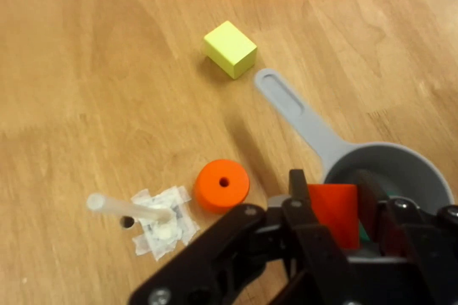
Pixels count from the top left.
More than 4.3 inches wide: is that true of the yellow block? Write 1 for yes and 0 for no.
0
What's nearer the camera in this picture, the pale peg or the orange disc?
the pale peg
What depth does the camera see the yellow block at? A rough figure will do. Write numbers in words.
ten inches
